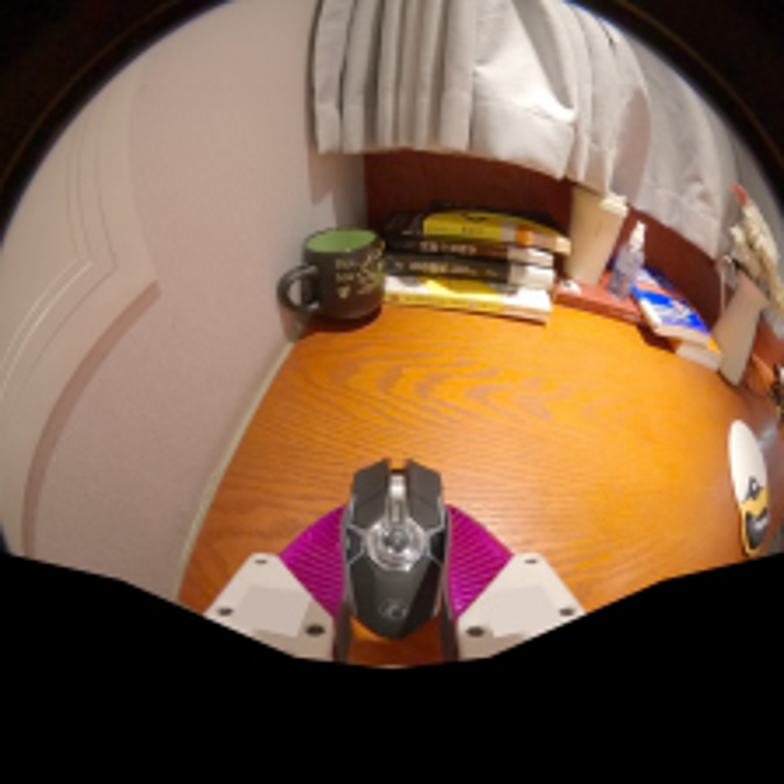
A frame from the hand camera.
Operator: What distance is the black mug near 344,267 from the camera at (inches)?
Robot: around 11.1 inches
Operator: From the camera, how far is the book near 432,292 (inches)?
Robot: around 14.2 inches
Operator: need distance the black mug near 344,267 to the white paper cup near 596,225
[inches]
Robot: around 13.9 inches
